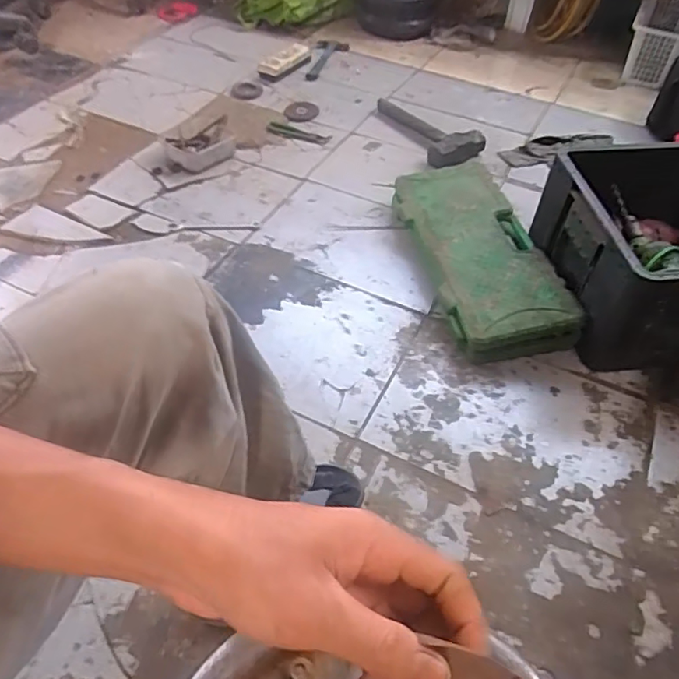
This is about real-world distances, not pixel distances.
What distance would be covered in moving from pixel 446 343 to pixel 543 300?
0.177 meters

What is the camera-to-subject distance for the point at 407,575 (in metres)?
0.248

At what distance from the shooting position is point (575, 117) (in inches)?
62.69

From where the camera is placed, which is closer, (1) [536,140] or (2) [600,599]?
(2) [600,599]

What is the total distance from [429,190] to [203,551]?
108.5 cm

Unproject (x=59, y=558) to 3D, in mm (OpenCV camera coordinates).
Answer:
(-121, 95, 251)

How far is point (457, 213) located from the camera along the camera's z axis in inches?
45.15

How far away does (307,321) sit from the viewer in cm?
104.6

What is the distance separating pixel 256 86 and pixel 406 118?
442 mm

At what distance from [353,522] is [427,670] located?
61mm

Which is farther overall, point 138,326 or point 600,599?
point 600,599

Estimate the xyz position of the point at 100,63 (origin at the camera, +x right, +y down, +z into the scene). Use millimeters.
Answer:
(-713, -822, 1726)

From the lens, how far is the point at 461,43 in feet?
6.132

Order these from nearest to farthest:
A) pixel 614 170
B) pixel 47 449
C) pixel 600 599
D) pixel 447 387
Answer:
pixel 47 449 → pixel 600 599 → pixel 447 387 → pixel 614 170

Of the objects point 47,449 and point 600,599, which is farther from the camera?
point 600,599

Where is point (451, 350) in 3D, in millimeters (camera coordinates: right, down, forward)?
(193, 20, 1003)

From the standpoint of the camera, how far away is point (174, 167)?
52.26 inches

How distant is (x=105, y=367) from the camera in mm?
337

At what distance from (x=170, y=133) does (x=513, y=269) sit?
0.905 metres

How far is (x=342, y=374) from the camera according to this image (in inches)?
37.92

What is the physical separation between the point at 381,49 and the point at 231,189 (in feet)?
2.902

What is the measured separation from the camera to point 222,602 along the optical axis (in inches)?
9.04

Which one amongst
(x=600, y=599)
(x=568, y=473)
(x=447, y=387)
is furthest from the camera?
(x=447, y=387)
